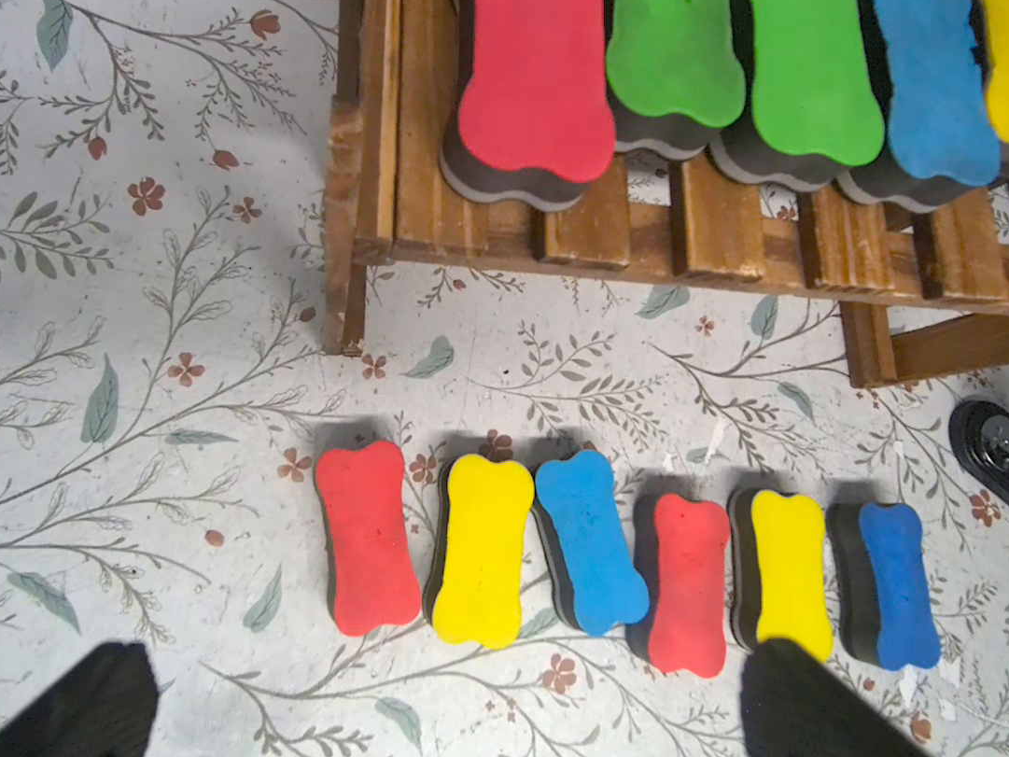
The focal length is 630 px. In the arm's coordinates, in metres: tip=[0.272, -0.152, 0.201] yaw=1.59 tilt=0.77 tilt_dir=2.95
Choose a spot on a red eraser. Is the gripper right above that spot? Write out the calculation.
Red eraser: pixel (372, 591)
Spot straight below the gripper: (353, 574)
Gap right in the image ~ 0.008 m
Gap up in the image ~ -0.006 m
Image right, in the arm's axes = (cos(yaw), sin(yaw)) = (cos(1.59), sin(1.59)) = (-0.019, 1.000)
Image up, in the arm's axes = (-sin(yaw), cos(yaw)) = (-1.000, -0.019)
Move = gap right * image right + gap up * image up = 0.008 * (-0.019, 1.000) + (-0.006) * (-1.000, -0.019) = (0.006, 0.008) m
Goal = tip + move = (0.272, -0.152) + (0.006, 0.008) = (0.278, -0.144) m
Length of the move = sqrt(0.006**2 + 0.008**2) = 0.010 m
Lined up (within 0.02 m)? 0.010 < 0.02, so yes
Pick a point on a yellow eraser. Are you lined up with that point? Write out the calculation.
Yellow eraser: pixel (490, 490)
Spot straight below the gripper: (353, 574)
Gap right in the image ~ 0.058 m
Gap up in the image ~ 0.030 m
Image right, in the arm's axes = (cos(yaw), sin(yaw)) = (cos(1.59), sin(1.59)) = (-0.019, 1.000)
Image up, in the arm's axes = (-sin(yaw), cos(yaw)) = (-1.000, -0.019)
Move = gap right * image right + gap up * image up = 0.058 * (-0.019, 1.000) + 0.030 * (-1.000, -0.019) = (-0.031, 0.057) m
Goal = tip + move = (0.272, -0.152) + (-0.031, 0.057) = (0.241, -0.095) m
Length of the move = sqrt((-0.031)**2 + 0.057**2) = 0.065 m
Lined up (within 0.02 m)? 0.065 >= 0.02, so no
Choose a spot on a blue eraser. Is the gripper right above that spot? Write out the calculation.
Blue eraser: pixel (602, 591)
Spot straight below the gripper: (353, 574)
Gap right in the image ~ 0.107 m
Gap up in the image ~ -0.009 m
Image right, in the arm's axes = (cos(yaw), sin(yaw)) = (cos(1.59), sin(1.59)) = (-0.019, 1.000)
Image up, in the arm's axes = (-sin(yaw), cos(yaw)) = (-1.000, -0.019)
Move = gap right * image right + gap up * image up = 0.107 * (-0.019, 1.000) + (-0.009) * (-1.000, -0.019) = (0.007, 0.107) m
Goal = tip + move = (0.272, -0.152) + (0.007, 0.107) = (0.279, -0.045) m
Length of the move = sqrt(0.007**2 + 0.107**2) = 0.107 m
Lined up (within 0.02 m)? 0.107 >= 0.02, so no
